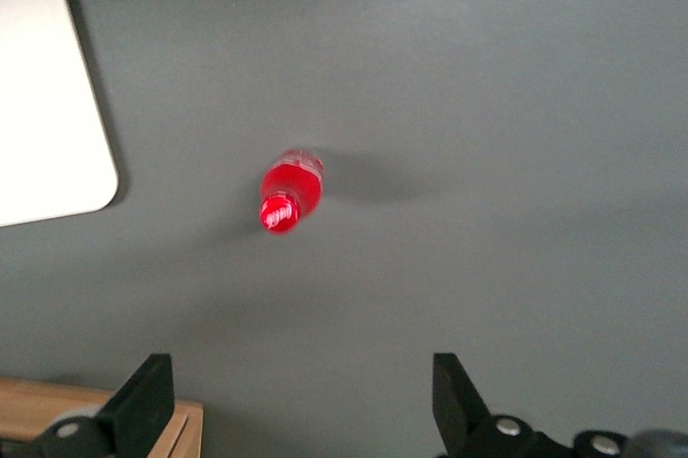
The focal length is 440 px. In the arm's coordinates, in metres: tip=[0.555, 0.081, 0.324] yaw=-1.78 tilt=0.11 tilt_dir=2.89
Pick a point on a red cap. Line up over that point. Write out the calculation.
Red cap: pixel (280, 209)
Going straight down, the gripper lands at: (319, 187)
Error right in the picture ≈ -0.021 m
Error up in the picture ≈ 0.018 m (measured in the arm's xy plane; from this camera angle, the point appears below the landing spot)
Picture right, in the arm's axes = (cos(yaw), sin(yaw)) = (cos(-1.78), sin(-1.78)) = (-0.208, -0.978)
Picture up, in the arm's axes = (-sin(yaw), cos(yaw)) = (0.978, -0.208)
Move = error right · picture right + error up · picture up = -0.021 · (-0.208, -0.978) + 0.018 · (0.978, -0.208) = (0.022, 0.017) m
New position = tip + move = (0.555, 0.081) + (0.022, 0.017) = (0.577, 0.098) m
Distance to move = √(0.022² + 0.017²) = 0.028 m
Lined up to begin with (within 0.02 m)? 0.028 ≥ 0.02, so no
